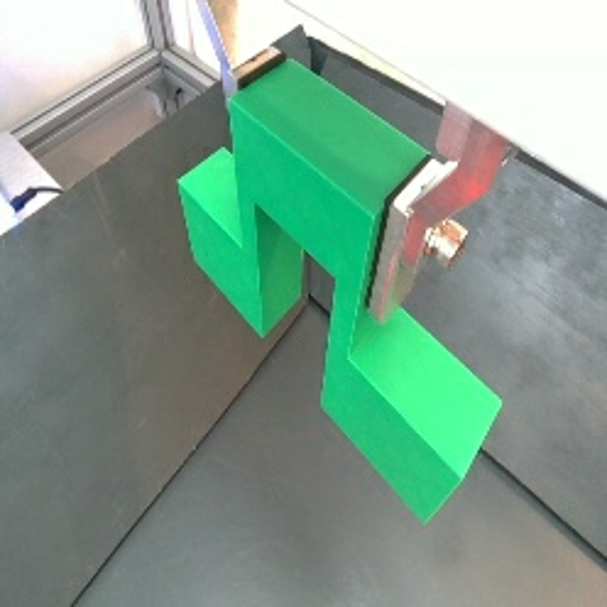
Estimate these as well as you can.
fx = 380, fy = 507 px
closest between point (30, 581) and point (554, 116): Point (554, 116)
camera depth of point (510, 370): 35.1 cm
farther from camera (point (358, 365) vs point (233, 566)): Point (233, 566)
estimated 3D distance, point (30, 581) to point (133, 385): 13.1 cm
point (152, 280) z-depth: 34.4 cm
